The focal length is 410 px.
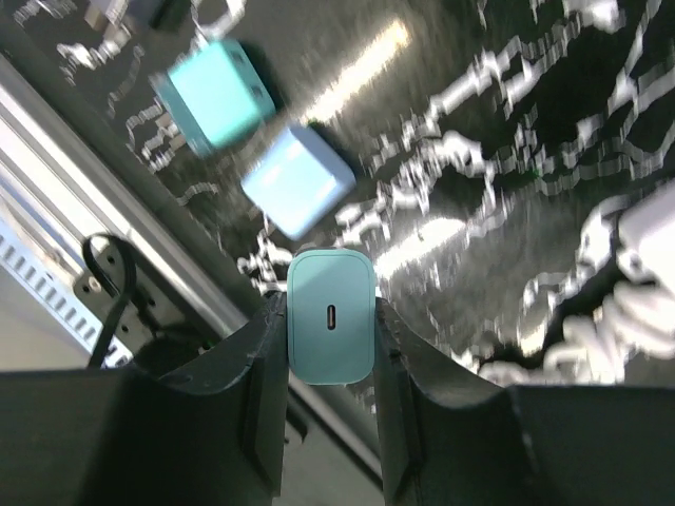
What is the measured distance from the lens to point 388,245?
234mm

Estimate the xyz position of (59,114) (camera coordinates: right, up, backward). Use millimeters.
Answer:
(-182, 93, -265)

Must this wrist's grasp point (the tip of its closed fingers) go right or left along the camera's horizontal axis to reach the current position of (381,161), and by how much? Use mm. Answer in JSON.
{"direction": "right", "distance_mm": 24}

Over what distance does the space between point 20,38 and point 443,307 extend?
30.0cm

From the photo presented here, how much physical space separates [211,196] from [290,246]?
58 millimetres

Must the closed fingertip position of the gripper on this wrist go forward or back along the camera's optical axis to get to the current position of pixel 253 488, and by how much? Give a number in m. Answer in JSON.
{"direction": "back", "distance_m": 0.063}

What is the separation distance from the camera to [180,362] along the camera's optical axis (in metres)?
0.265

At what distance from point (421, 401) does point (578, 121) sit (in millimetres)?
176

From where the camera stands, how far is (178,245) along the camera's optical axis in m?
0.291

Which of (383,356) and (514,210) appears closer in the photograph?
(383,356)

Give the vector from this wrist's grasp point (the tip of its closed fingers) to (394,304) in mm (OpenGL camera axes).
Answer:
(35, -9, -98)

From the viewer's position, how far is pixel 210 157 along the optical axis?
9.55 inches

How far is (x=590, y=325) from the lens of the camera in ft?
0.684

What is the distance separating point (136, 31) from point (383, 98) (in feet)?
0.469

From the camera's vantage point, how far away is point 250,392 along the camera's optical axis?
0.266 feet

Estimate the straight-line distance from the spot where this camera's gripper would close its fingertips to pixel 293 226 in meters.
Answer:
0.078

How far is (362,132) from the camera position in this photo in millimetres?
214

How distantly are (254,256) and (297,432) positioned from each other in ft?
0.457

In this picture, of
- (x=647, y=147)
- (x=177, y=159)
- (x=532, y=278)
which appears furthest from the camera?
(x=177, y=159)

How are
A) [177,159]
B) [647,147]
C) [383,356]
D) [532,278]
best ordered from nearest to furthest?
1. [383,356]
2. [647,147]
3. [532,278]
4. [177,159]

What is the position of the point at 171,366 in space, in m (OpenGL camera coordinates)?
(-0.106, -0.069, -0.259)

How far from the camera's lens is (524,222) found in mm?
210

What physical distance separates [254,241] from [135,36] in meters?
0.132

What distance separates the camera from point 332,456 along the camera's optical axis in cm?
31.2

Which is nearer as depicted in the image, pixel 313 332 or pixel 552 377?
pixel 313 332

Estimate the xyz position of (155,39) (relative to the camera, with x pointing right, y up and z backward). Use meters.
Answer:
(-0.101, 0.120, -0.224)
